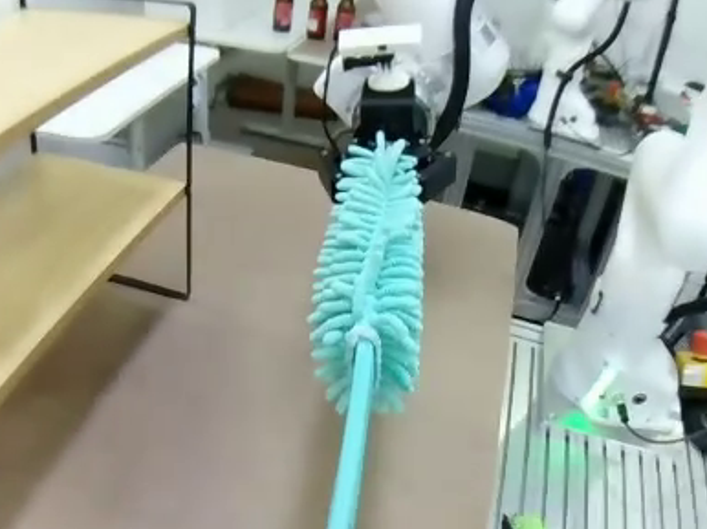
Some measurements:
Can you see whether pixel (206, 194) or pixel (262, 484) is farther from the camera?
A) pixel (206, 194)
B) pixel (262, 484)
A
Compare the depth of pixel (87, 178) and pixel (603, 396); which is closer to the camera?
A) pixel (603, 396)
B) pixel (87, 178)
B
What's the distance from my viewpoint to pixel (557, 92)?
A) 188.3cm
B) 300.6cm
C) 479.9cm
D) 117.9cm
A
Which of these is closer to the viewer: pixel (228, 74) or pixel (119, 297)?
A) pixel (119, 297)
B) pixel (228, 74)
A
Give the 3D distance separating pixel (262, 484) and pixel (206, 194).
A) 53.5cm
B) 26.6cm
A
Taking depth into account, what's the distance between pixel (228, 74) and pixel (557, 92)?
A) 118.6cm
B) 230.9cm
B
